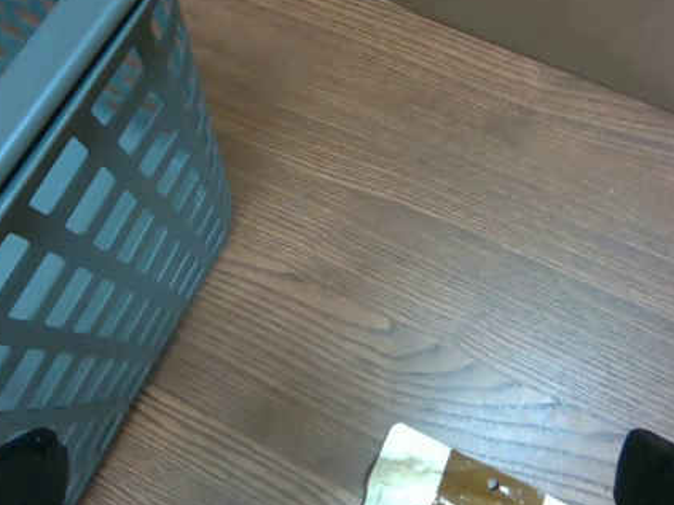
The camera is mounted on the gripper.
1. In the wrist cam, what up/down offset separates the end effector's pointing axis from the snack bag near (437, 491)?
21.2 cm down
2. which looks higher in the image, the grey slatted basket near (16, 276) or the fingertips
The grey slatted basket near (16, 276)
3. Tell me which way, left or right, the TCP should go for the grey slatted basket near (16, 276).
Left
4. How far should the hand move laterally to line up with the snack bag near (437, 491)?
6.9 cm right
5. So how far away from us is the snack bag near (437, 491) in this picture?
34.9 cm
